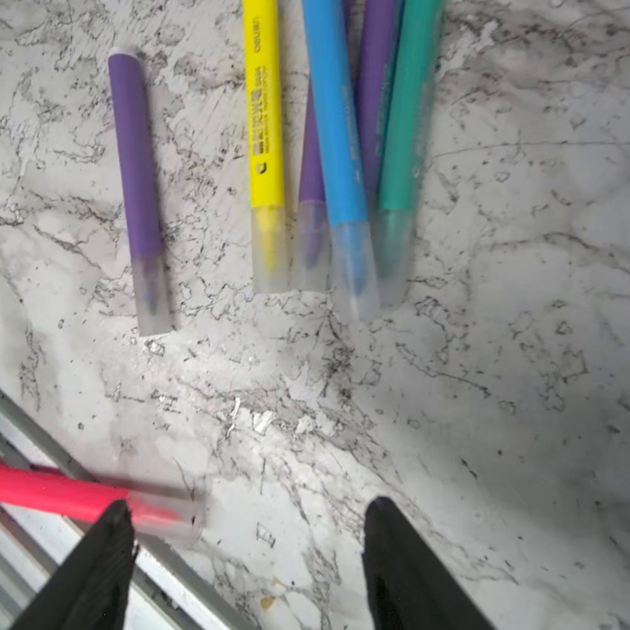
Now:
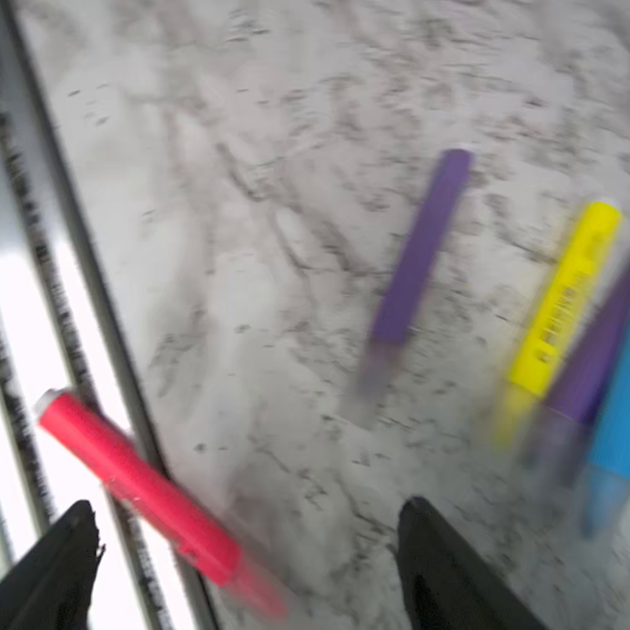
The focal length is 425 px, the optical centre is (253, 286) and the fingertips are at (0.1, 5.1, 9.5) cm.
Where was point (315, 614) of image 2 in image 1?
[216, 490]
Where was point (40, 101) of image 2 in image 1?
out of view
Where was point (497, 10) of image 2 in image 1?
out of view
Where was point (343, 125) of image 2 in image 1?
[44, 113]
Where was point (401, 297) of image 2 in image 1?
[133, 211]
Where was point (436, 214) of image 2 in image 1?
[123, 122]
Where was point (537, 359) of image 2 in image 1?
[260, 174]
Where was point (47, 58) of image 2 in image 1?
out of view
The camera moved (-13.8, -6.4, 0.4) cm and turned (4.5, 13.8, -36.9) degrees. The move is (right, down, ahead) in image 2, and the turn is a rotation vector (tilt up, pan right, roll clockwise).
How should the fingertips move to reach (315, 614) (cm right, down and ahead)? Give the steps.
Same point in image 1: (216, 490)
Lens distortion: small
Without the rotation = (216, 490) rotated by (-4.5, -13.8, 36.9) degrees = (-34, 444)
Shift in x = -34 - 315 = -349 px
Pixels from centre = -34 - 253 = -287 px
Depth = (focal length · move right - pixels from centre · move ahead) / shift = (425 · (-13.8) - (-287) · 0.4) / (-349) = (-5865 - (-114.8)) / (-349) = -5750.2 / (-349) = 16.5 cm
Right of the camera ≈ 2.4 cm
Down from the camera ≈ 11.9 cm
Offset = (right, down, depth) - fingertips = (2.4, 11.9, 16.5) - (0.1, 5.1, 9.5) = (2.3, 6.8, 7.0) cm
Is that point where the fingertips would close? no
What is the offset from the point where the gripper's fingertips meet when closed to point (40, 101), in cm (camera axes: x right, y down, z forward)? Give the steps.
Same point in image 1: out of view, so can't triangulate
Depth by eye ≈ 20.3 cm
Right of the camera ≈ -10.2 cm
Down from the camera ≈ -8.2 cm
Offset = (right, down, depth) - fingertips = (-10.2, -8.2, 20.3) - (0.1, 5.1, 9.5) = (-10.3, -13.3, 10.8) cm
Is that point where the fingertips would close? no
